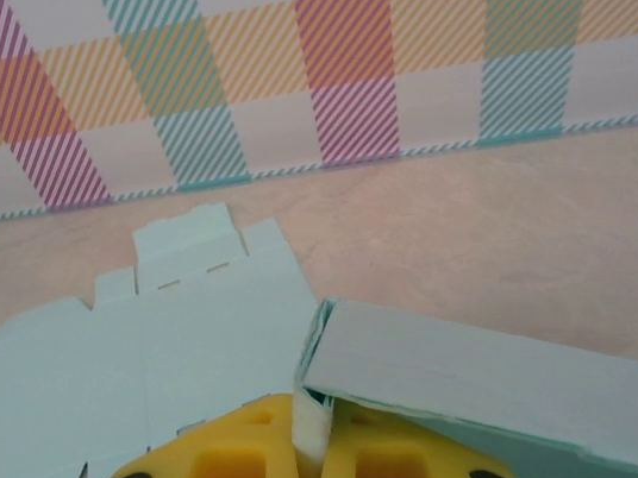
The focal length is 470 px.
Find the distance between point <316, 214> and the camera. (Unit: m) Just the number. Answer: 0.451
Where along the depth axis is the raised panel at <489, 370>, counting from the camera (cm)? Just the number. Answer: 7.1
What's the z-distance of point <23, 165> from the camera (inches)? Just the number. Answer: 21.0
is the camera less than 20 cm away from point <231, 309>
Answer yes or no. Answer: No.
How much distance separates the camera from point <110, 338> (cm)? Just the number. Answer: 37.1
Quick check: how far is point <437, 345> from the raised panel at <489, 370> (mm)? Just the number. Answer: 8
